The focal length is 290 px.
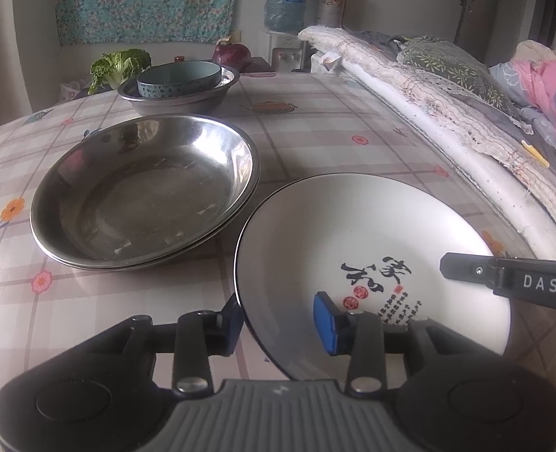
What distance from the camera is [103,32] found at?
1.373 m

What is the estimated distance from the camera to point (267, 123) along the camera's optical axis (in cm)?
35.1

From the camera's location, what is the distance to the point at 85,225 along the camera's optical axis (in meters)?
0.204

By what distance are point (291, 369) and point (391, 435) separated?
8.4cm

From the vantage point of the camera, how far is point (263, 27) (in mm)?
1724

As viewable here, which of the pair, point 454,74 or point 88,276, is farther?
point 454,74

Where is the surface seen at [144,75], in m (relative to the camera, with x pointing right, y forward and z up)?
(-0.184, 0.334, 0.207)

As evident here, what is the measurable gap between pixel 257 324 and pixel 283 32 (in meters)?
1.988

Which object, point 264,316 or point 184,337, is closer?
point 184,337

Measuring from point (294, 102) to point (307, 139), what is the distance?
0.115 metres

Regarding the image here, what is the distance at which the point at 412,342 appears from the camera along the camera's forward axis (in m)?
0.078

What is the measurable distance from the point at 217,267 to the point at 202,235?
0.123ft

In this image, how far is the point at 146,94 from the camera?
30.8cm

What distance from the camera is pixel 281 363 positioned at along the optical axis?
0.121m

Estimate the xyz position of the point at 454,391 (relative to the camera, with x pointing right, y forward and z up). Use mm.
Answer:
(40, 50, -37)

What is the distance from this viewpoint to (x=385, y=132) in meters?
0.370

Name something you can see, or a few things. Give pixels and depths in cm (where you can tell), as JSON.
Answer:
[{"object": "steel bowl", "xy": [178, 102], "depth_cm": 30.3}, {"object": "counter", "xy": [317, 135], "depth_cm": 33.9}, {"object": "steel dish", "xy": [143, 194], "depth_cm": 23.8}, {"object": "white plate", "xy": [372, 253], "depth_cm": 19.7}, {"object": "blue bowl", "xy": [178, 77]}]

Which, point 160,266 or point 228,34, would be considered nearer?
point 160,266
